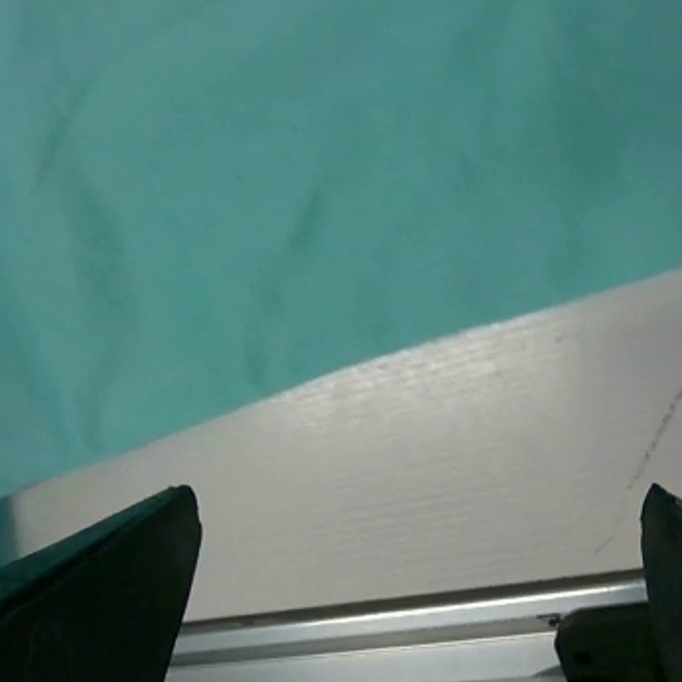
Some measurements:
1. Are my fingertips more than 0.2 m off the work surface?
No.
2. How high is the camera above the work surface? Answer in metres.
Approx. 0.244 m.
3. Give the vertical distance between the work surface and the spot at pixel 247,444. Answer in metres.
Approx. 0.000 m.
